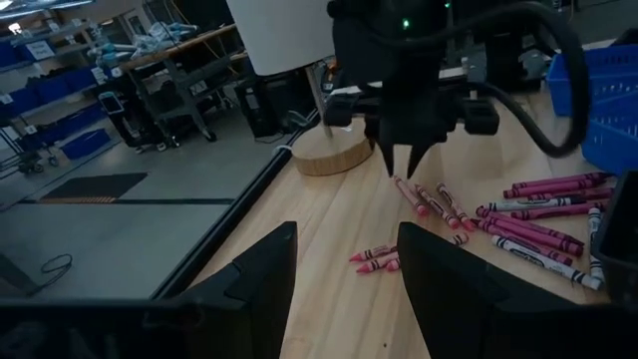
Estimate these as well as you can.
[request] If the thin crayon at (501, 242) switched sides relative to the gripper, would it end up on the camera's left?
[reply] Yes
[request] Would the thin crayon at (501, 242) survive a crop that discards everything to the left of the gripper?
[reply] Yes
